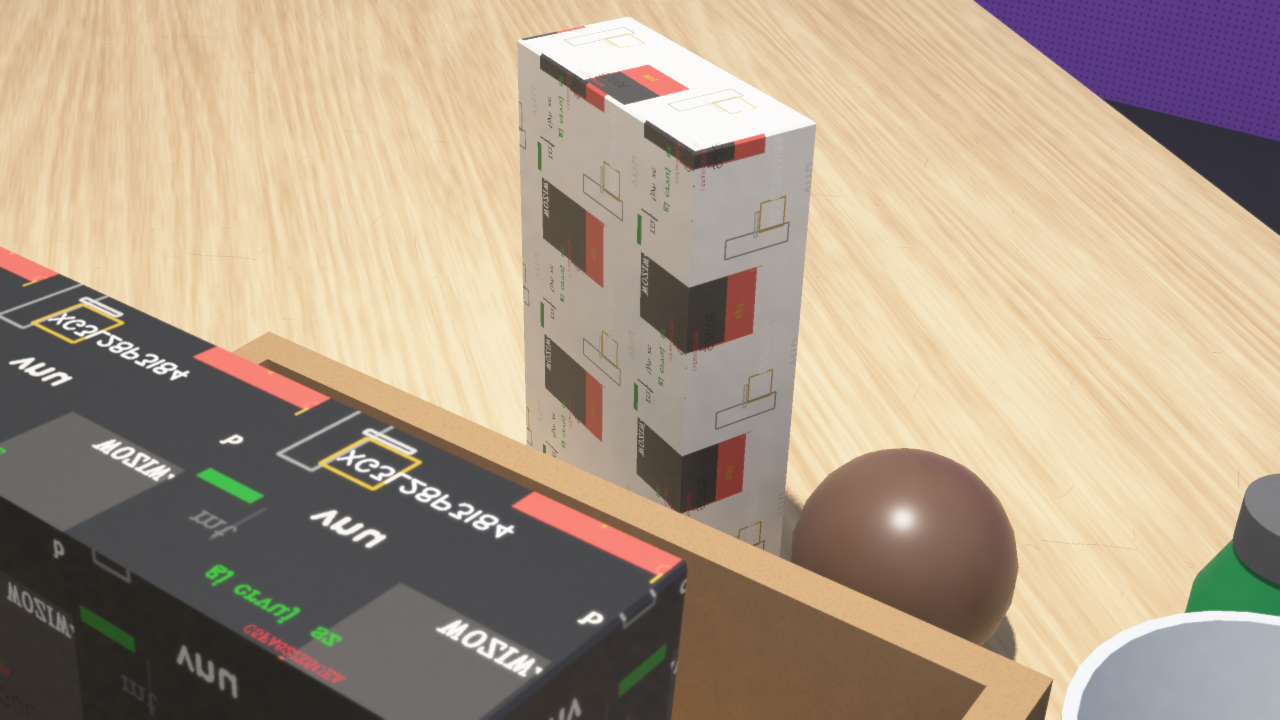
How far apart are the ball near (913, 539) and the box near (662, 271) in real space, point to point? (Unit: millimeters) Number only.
102

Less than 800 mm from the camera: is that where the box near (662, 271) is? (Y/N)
Y.

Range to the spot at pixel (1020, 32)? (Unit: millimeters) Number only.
3118

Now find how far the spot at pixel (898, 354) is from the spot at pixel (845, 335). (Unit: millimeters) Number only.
24

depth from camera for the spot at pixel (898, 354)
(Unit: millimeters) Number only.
630

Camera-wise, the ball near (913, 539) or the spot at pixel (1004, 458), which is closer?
ball near (913, 539)

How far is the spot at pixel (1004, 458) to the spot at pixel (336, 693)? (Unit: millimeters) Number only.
399

